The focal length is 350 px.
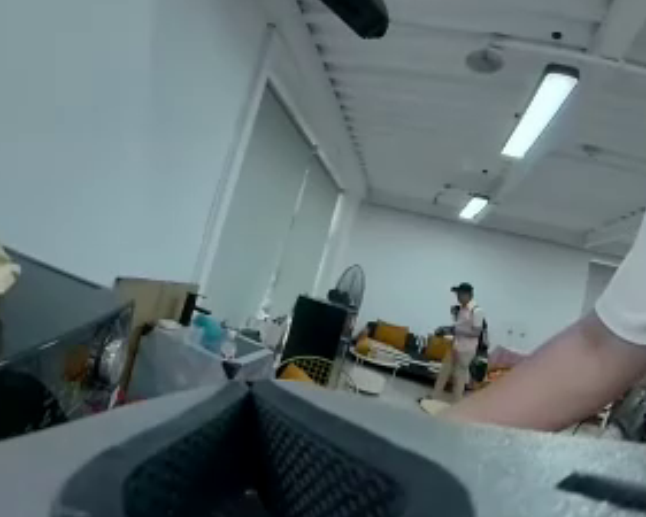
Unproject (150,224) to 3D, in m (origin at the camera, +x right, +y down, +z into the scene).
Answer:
(-0.785, -0.148, 1.451)

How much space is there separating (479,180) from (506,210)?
3.521 ft

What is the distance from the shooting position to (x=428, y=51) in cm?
226.7

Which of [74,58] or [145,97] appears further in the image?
[145,97]

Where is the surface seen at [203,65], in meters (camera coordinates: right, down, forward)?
(-0.567, -0.964, 1.483)

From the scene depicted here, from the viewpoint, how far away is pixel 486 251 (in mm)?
5546

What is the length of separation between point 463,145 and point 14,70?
3.94 m

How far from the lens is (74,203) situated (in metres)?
1.02

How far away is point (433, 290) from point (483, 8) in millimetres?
4494

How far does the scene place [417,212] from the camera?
18.960 ft

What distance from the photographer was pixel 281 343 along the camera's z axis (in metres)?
3.65

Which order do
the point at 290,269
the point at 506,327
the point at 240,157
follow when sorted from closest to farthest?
the point at 240,157, the point at 290,269, the point at 506,327

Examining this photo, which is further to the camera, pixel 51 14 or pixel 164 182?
pixel 164 182

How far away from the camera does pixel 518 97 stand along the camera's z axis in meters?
2.54

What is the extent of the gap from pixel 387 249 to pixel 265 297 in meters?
2.76

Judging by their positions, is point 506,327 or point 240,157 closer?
point 240,157

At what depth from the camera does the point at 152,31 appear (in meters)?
1.11

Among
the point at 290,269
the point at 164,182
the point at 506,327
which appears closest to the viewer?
the point at 164,182

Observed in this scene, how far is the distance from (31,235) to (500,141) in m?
3.89

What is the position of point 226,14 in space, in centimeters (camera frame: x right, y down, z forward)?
(-46.7, -130.3, 152.5)

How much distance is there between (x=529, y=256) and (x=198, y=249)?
5.29 metres

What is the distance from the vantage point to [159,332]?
148.5 centimetres

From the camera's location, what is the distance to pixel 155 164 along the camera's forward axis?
1.37 meters
